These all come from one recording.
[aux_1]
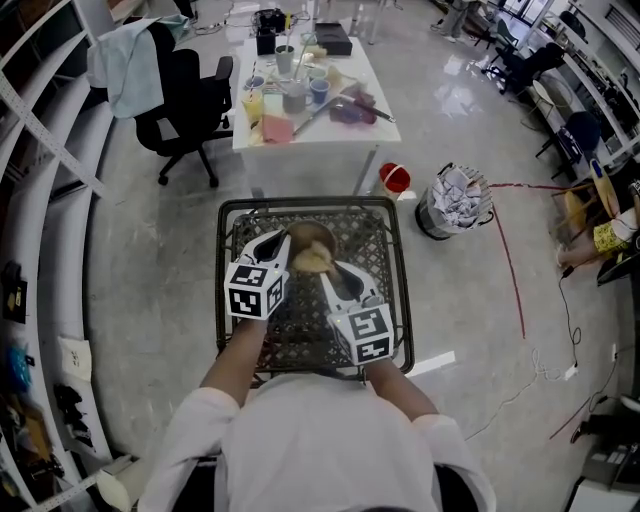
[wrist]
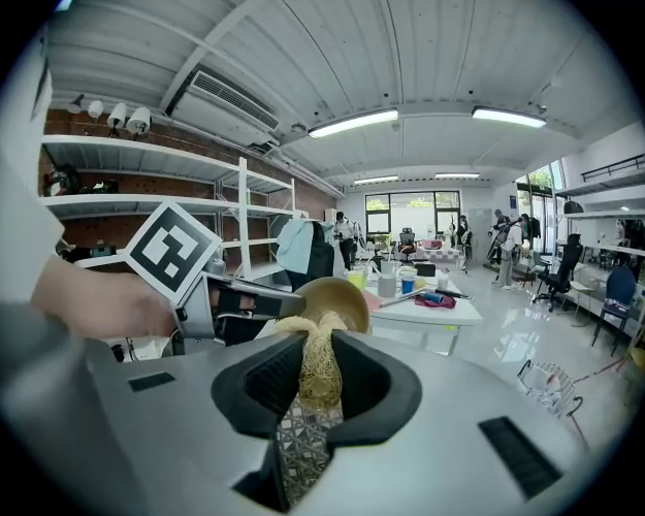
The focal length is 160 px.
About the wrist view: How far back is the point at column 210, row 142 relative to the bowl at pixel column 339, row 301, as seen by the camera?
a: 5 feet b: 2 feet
a
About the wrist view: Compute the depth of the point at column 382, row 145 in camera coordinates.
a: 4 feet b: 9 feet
b
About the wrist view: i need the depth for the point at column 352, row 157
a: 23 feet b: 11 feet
b
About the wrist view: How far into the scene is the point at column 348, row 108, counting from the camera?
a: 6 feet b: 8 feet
a
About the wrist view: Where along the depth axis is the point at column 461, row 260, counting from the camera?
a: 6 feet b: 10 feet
a
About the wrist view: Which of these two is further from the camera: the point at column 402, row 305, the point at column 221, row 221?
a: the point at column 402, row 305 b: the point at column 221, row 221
b
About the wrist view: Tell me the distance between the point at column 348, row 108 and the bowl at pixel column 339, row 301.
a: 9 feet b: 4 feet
a
